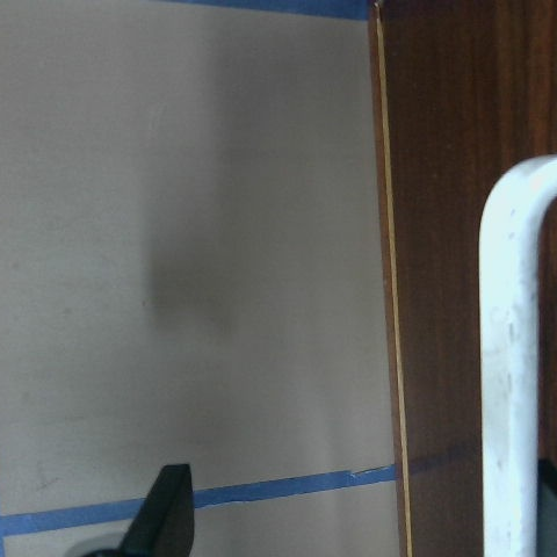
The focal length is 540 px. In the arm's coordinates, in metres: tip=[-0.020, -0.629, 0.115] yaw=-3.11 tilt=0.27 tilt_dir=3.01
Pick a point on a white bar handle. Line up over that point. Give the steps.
White bar handle: pixel (519, 200)
Spot straight below the gripper: (270, 358)
Gap right in the picture ≈ 0.027 m
Gap up in the picture ≈ 0.081 m
Picture right, in the arm's axes = (cos(yaw), sin(yaw)) = (cos(-3.11), sin(-3.11)) = (-1.000, -0.032)
Picture up, in the arm's axes = (-sin(yaw), cos(yaw)) = (0.032, -1.000)
Move = gap right × picture right + gap up × picture up = 0.027 × (-1.000, -0.032) + 0.081 × (0.032, -1.000) = (-0.024, -0.082) m
Goal = tip + move = (-0.020, -0.629) + (-0.024, -0.082) = (-0.044, -0.711) m
Length of the move = √((-0.024)² + (-0.082)²) = 0.085 m
Lined up before moving (within 0.02 m)? 0.085 ≥ 0.02, so no
